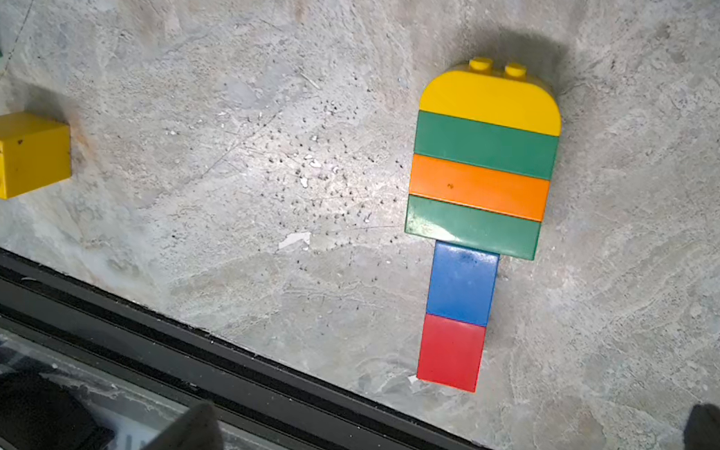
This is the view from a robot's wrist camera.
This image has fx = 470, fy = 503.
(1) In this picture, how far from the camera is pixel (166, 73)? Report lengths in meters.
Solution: About 0.277 meters from the camera.
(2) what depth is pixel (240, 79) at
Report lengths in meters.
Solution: Maybe 0.263 meters.
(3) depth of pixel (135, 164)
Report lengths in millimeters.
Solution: 306 millimeters, roughly.
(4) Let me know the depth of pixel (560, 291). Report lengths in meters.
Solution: That's 0.247 meters.
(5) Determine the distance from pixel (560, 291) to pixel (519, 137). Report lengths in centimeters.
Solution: That's roughly 9.6 centimeters.
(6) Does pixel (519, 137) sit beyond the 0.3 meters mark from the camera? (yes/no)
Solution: No.
